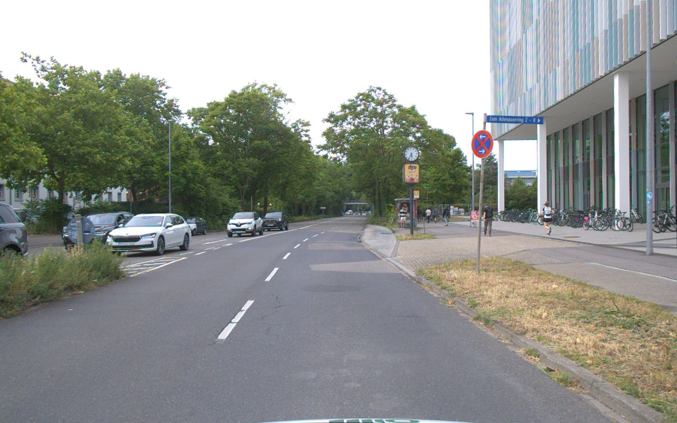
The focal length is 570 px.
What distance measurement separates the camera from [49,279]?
9.46 meters

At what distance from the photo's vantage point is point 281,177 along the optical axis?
74534mm

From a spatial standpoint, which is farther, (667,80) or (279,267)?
(667,80)

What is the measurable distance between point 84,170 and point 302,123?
24075 mm

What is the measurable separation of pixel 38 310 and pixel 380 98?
6275cm

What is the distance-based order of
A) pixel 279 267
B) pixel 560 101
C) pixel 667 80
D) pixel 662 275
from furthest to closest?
1. pixel 560 101
2. pixel 667 80
3. pixel 279 267
4. pixel 662 275

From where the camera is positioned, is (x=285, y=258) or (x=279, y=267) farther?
(x=285, y=258)

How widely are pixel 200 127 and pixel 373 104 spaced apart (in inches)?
869

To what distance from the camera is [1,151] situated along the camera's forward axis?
31.1 m

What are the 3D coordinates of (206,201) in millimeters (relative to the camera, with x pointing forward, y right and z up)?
(50682, -12265, 525)

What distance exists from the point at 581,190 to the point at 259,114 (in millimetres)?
34782

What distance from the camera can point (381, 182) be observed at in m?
68.2

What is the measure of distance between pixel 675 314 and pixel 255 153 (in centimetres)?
5916

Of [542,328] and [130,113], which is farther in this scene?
[130,113]

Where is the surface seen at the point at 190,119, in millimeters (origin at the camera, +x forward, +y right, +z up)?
(69071, -18615, 10276)

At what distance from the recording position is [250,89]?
74487mm

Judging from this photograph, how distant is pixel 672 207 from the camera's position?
32.5 metres

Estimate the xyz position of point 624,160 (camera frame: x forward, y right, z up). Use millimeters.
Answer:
(30134, 14835, 2381)

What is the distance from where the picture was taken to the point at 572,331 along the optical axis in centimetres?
678

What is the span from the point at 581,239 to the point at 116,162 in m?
29.5

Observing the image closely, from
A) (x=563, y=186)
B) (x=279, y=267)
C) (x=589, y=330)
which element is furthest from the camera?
(x=563, y=186)

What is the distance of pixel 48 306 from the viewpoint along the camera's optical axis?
9.37 meters

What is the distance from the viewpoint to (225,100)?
201ft
